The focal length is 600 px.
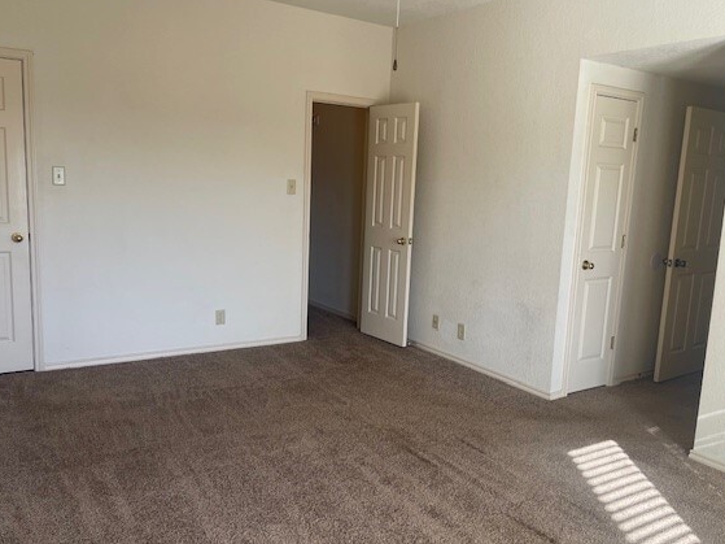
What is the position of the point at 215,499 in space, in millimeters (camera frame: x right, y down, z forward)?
(-625, 969, 2578)

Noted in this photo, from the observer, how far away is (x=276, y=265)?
493 cm

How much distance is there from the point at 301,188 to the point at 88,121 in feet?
5.35

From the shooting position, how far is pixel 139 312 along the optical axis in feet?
14.4

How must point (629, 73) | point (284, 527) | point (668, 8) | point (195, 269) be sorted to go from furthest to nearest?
point (195, 269) → point (629, 73) → point (668, 8) → point (284, 527)

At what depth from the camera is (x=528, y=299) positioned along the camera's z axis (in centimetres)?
406

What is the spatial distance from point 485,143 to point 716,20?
5.36 feet

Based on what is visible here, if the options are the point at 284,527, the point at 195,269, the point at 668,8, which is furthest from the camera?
the point at 195,269

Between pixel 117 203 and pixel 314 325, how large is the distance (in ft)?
7.18

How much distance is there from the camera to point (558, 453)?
3.15m

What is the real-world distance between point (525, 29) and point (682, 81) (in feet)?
3.88

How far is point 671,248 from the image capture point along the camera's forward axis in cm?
422

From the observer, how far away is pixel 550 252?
12.7 ft

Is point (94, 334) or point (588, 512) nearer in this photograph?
point (588, 512)

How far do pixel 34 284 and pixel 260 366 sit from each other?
1.59m

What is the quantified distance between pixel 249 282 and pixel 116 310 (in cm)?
101

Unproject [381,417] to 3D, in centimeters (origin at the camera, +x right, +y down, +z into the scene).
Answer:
(12, 86, 356)

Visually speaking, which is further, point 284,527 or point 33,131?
point 33,131

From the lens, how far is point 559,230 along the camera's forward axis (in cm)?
383

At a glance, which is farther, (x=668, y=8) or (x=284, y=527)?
(x=668, y=8)

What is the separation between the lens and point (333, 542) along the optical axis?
7.55 feet

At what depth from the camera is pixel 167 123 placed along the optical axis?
169 inches

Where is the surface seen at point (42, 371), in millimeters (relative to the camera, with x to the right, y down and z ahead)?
(-2161, 674, 4098)
